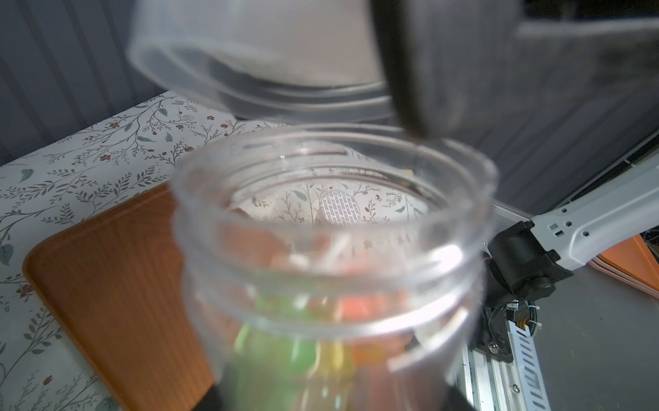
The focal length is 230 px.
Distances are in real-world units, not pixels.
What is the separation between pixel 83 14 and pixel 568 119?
0.926 meters

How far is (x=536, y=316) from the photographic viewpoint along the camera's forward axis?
1.391 feet

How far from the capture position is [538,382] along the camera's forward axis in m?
0.351

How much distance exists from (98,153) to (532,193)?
3.166 feet

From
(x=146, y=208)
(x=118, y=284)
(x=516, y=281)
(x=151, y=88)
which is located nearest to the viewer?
(x=118, y=284)

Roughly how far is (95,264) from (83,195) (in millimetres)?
127

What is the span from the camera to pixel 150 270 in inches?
12.13

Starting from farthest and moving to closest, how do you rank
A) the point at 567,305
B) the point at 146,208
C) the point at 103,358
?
the point at 567,305, the point at 146,208, the point at 103,358

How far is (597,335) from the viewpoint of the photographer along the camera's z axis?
43.6cm

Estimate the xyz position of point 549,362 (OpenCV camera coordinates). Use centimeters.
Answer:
(35.9, 24.1, 37.7)

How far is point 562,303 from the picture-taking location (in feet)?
1.528

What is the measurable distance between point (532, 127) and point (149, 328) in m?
0.766

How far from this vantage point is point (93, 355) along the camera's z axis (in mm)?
244

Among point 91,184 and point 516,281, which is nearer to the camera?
point 516,281

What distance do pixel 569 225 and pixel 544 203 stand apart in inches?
16.86

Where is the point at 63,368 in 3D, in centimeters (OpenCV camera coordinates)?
(-26.9, 15.5, 23.6)

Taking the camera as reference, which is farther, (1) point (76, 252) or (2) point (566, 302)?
(2) point (566, 302)

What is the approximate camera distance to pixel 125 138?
1.450ft

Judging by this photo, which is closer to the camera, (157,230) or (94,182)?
(157,230)

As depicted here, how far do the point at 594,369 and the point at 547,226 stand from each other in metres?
0.291

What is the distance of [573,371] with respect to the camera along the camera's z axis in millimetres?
378

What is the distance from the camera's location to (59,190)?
34.9 centimetres

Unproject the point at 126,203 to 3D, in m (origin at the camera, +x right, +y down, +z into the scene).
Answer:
(-0.304, -0.003, 0.347)
